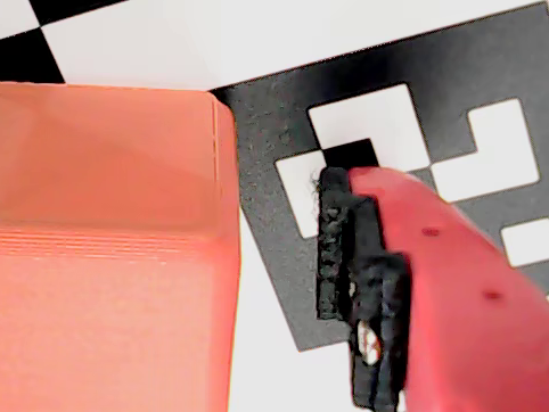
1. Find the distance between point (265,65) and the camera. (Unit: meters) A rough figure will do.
Approximately 0.06 meters
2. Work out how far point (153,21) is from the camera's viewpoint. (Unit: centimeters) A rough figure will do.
Approximately 6 centimeters
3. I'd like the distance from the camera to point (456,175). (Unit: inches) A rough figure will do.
Approximately 3 inches
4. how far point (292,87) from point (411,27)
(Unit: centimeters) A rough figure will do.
Approximately 1 centimeter
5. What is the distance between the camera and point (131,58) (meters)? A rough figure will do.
Approximately 0.06 meters
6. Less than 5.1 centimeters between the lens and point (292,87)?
No
